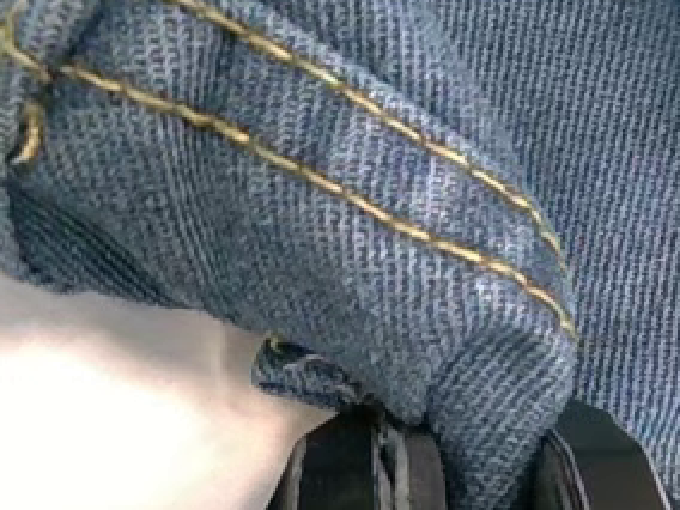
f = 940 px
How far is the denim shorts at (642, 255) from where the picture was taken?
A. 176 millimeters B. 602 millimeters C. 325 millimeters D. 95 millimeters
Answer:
D
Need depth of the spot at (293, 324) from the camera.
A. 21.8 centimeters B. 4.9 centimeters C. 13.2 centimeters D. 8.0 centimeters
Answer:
D
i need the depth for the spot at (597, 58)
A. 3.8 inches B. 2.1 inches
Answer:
A
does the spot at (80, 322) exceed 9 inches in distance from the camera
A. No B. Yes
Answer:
A
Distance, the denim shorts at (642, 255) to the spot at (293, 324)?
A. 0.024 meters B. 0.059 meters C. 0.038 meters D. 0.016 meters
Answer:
C
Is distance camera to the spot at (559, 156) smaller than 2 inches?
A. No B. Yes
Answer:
A
